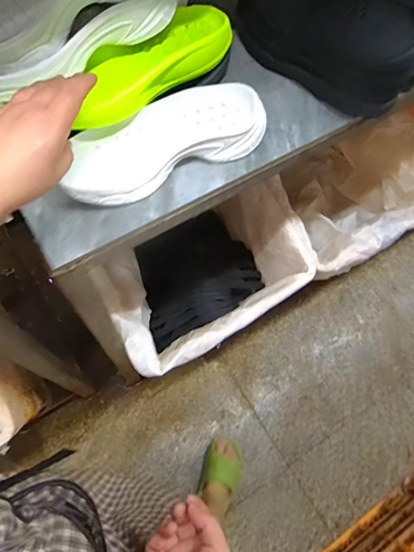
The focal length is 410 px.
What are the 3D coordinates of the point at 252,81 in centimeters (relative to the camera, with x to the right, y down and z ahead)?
(6.4, -27.5, 58.1)

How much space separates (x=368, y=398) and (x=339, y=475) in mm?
258

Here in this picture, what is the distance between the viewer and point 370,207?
130.0 centimetres

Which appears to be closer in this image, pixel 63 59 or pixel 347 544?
pixel 63 59

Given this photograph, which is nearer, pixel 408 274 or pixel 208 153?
pixel 208 153

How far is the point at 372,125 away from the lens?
47.23 inches

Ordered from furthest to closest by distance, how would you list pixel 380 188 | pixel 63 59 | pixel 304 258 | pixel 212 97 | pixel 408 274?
pixel 408 274, pixel 380 188, pixel 304 258, pixel 212 97, pixel 63 59

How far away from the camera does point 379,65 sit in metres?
0.472

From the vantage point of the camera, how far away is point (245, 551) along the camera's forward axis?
1.159 metres

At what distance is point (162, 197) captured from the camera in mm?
490

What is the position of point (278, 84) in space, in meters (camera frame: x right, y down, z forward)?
(0.101, -0.270, 0.581)

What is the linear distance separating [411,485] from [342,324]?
1.709 feet

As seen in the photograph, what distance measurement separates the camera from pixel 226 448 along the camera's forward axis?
1.183m

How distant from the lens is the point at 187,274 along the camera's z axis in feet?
3.746

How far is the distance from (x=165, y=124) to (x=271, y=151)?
137 mm

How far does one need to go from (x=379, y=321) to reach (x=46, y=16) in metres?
1.374

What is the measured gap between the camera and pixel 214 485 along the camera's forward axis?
114.4 cm

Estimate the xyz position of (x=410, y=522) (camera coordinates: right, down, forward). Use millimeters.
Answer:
(510, 618, 1034)

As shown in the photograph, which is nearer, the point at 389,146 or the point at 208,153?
the point at 208,153

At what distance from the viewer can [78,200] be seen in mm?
453

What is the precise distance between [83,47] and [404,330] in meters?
1.385

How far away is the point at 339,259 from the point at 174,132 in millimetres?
627

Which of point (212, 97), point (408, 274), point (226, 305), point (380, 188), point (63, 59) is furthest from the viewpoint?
point (408, 274)
